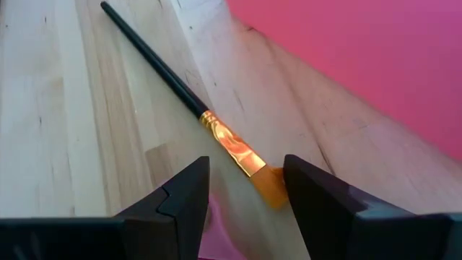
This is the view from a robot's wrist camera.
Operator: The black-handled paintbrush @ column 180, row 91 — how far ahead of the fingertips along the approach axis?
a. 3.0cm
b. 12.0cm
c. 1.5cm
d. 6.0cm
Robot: a.
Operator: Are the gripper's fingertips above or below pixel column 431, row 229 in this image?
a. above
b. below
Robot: a.
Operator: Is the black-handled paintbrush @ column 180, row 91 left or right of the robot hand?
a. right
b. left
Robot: b.
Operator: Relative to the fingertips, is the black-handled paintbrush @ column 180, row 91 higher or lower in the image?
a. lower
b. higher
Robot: b.
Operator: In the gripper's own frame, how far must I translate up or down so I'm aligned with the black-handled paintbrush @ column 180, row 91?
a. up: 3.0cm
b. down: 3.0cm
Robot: a.
